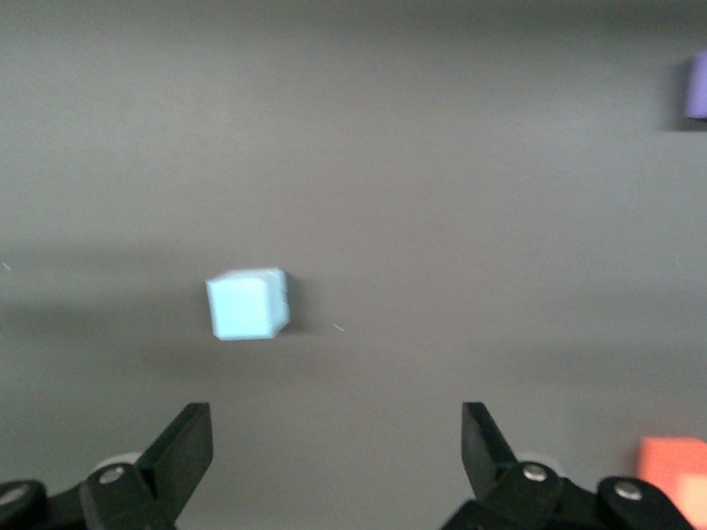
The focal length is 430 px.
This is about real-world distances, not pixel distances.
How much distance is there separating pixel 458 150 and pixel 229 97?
0.247m

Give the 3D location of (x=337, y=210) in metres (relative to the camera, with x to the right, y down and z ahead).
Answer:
(-0.020, -0.061, 0.463)

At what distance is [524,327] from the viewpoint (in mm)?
474

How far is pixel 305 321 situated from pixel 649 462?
0.424 metres

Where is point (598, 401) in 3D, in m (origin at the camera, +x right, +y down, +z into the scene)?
(0.277, 0.154, 0.485)

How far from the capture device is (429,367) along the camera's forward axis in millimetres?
492

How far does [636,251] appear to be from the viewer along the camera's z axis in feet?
1.475

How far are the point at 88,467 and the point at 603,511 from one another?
0.642 m

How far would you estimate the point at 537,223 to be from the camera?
0.451 meters

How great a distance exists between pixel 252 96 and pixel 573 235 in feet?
1.212

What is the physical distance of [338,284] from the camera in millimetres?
480

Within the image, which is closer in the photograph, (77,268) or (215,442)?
(77,268)

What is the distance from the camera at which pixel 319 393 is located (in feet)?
1.667

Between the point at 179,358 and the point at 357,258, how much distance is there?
0.810 feet

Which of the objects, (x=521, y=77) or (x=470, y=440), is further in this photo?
(x=521, y=77)

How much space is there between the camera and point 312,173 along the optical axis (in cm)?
45.7

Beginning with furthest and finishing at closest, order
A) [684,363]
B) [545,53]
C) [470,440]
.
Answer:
[684,363]
[545,53]
[470,440]

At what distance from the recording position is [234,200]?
1.539ft

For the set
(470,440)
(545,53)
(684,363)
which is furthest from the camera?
(684,363)

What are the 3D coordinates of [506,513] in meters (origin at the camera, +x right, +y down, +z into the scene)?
(0.032, 0.052, 0.090)

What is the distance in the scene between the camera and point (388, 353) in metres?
0.492

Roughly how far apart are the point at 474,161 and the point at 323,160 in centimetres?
15.8

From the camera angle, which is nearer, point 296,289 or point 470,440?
point 470,440
